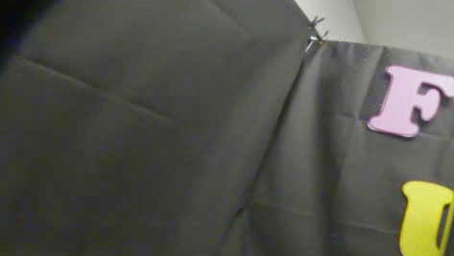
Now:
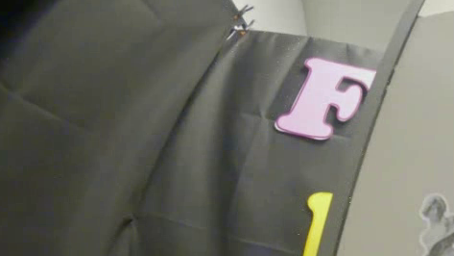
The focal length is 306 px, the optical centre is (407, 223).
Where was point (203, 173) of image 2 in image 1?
[307, 168]
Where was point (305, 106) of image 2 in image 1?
[392, 108]
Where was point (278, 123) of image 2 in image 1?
[371, 123]
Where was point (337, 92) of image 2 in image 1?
[418, 96]
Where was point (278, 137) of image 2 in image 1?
[372, 135]
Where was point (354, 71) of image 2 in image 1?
[430, 77]
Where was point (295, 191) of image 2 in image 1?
[391, 180]
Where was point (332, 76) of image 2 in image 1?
[412, 81]
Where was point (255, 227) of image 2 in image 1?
[359, 212]
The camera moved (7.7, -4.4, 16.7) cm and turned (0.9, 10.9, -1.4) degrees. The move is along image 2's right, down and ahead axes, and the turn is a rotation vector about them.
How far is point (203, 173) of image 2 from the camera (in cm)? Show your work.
In image 1: (307, 168)
Lens distortion: too large to triangulate
Estimated depth ≈ 72.5 cm
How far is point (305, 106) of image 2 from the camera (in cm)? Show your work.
In image 1: (392, 108)
Lens distortion: too large to triangulate
Estimated depth ≈ 84.5 cm
